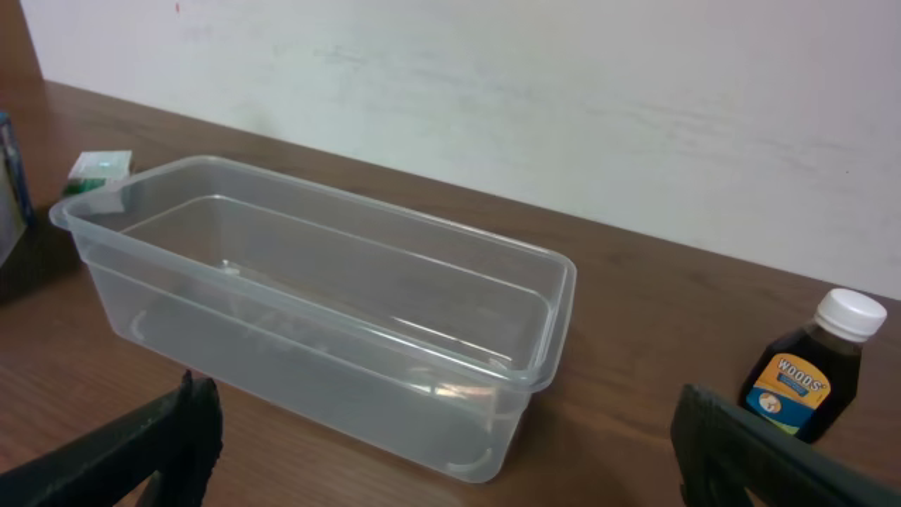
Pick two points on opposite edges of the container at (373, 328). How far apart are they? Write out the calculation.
True size: about 15.7 cm
Opposite edges: (270, 400), (333, 188)
Size in pixels = sqrt((333 - 270)^2 + (400 - 188)^2) = 221 px
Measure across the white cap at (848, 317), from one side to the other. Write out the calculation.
True size: about 2.9 cm
Opposite edges: (839, 337), (860, 295)
Size in pixels = sqrt((860 - 839)^2 + (337 - 295)^2) = 47 px
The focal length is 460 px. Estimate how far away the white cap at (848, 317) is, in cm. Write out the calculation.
Distance = focal length * true size / size in pixels = 460 * 2.9 / 47 = 28.4 cm
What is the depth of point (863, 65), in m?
0.436
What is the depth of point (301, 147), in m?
0.694
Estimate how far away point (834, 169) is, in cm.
48.3
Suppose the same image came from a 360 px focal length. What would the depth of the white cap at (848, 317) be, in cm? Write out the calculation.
Distance = focal length * true size / size in pixels = 360 * 2.9 / 47 = 22.2 cm
